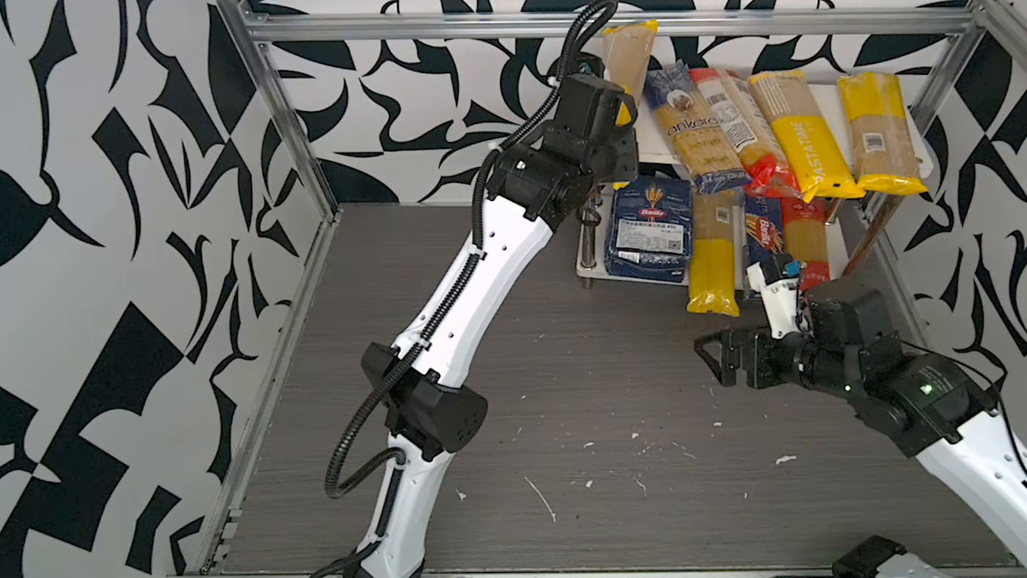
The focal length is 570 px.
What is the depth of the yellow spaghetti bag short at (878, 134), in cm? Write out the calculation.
Edges: (846, 138), (909, 129)
Physical span: about 8.5 cm
Apparent span = sqrt((909 - 846)^2 + (138 - 129)^2) = 64 px
Distance from the camera = focal length * physical span / apparent span = 570 * 8.5 / 64 = 75.7 cm
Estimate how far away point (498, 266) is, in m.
0.530
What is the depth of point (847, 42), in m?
1.004
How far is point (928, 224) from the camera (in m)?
1.106
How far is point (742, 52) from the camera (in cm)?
101.3
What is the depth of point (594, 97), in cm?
55.7
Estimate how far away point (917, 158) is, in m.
0.798
